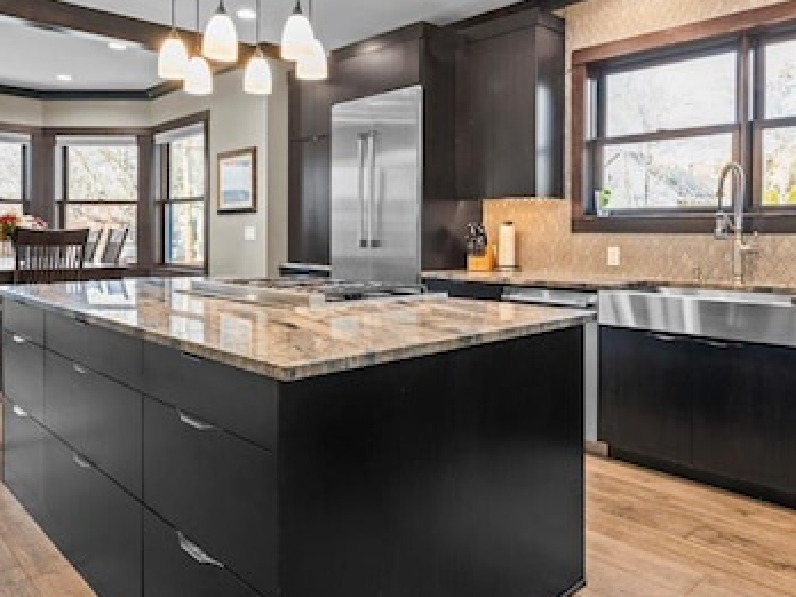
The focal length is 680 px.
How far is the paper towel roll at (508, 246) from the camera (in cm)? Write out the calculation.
Endpoints: (507, 221), (507, 271)
True size ≈ 33.4 cm
Size in the image = 271 - 221 = 50 px
Distance = focal length * true size / size in the image = 680 * 33.4 / 50 = 454.2 cm
